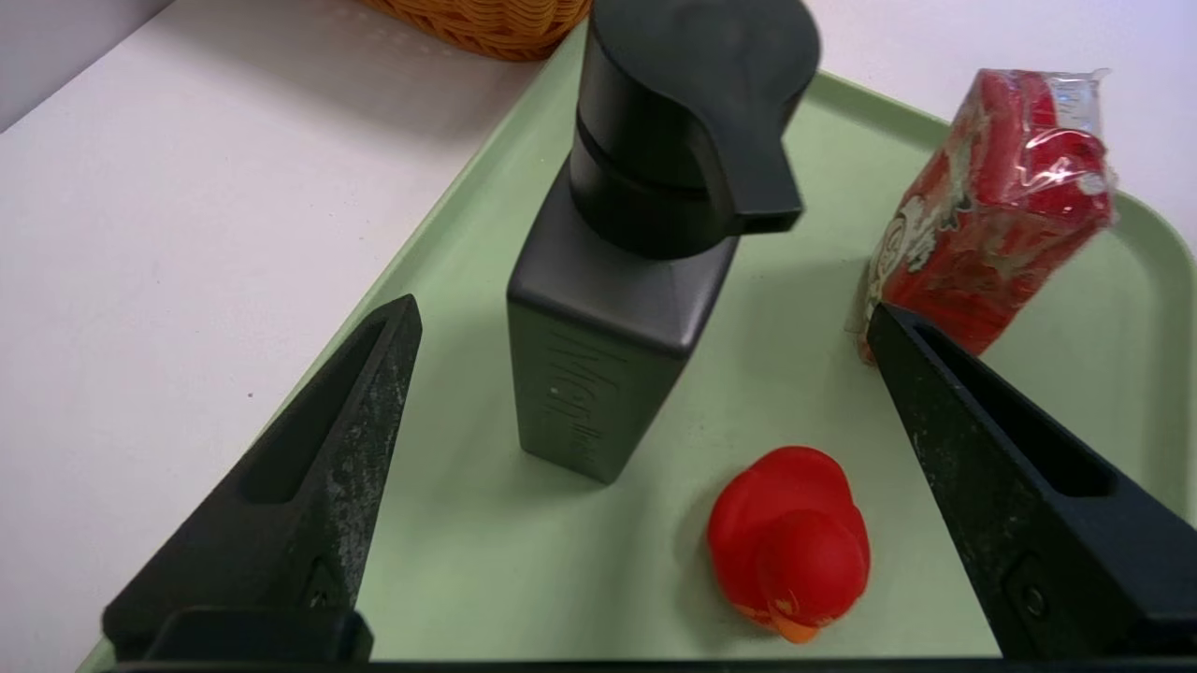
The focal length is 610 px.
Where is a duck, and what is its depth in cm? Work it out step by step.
Position in the image: (791, 541)
Endpoints: (739, 473), (842, 615)
Apparent size = √((842 - 739)² + (615 - 473)²) = 175 px
Physical size ≈ 4.4 cm
Distance from the camera = focal length × physical size / apparent size = 610 × 4.4 / 175 = 15.3 cm
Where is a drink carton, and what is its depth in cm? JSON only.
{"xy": [1009, 205], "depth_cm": 13.6}
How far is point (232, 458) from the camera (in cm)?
18.3
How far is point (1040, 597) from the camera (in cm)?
7.6
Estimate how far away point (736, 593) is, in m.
0.161
